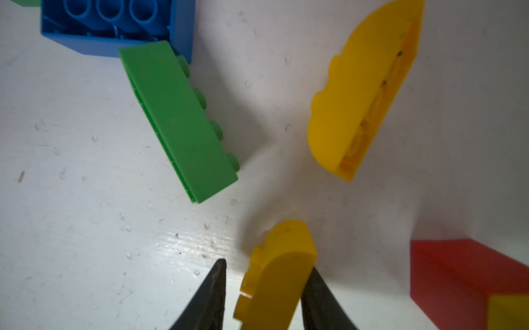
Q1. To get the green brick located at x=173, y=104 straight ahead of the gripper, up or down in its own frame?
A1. up

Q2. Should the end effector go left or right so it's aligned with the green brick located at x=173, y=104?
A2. left

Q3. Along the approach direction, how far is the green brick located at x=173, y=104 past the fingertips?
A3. ~0.6 inches

